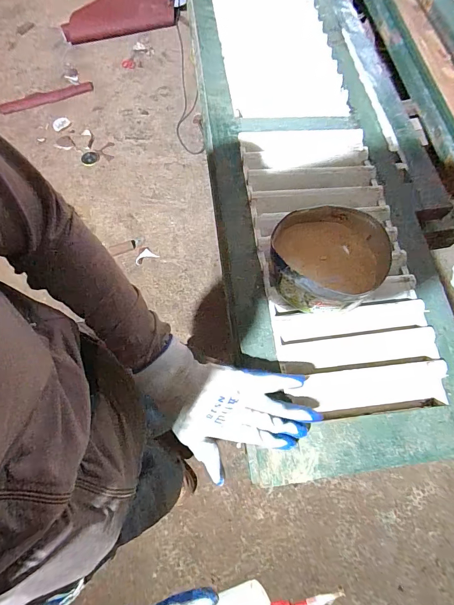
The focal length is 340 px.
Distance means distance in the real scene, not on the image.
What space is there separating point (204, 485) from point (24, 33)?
2619mm

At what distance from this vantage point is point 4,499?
0.793ft

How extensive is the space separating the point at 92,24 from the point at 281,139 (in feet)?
6.879

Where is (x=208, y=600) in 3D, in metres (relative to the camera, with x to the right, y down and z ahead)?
(-0.014, 0.240, 0.271)

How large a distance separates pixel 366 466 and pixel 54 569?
339 millimetres

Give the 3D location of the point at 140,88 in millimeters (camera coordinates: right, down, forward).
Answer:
(-472, -1162, 1831)

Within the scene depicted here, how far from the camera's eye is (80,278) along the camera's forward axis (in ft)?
1.103

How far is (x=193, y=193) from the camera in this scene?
5.198 ft

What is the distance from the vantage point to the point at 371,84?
75.1 cm

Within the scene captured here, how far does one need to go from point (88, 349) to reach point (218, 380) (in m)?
0.162

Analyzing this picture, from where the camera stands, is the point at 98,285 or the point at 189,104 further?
the point at 189,104

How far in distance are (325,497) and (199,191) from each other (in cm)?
134.2

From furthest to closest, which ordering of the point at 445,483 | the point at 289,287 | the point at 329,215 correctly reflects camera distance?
the point at 445,483 → the point at 329,215 → the point at 289,287

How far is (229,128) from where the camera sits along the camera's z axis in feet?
1.955

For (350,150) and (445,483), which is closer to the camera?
(350,150)

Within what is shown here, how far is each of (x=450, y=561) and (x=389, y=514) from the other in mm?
213

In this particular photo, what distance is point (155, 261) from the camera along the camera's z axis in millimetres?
1459

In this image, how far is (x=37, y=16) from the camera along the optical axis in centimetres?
204.3

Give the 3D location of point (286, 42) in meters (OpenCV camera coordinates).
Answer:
(0.159, -0.687, 0.891)

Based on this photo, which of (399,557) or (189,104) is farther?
(189,104)

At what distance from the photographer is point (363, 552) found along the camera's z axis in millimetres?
1049

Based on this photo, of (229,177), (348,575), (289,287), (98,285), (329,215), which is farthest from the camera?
(348,575)

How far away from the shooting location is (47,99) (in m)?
1.818
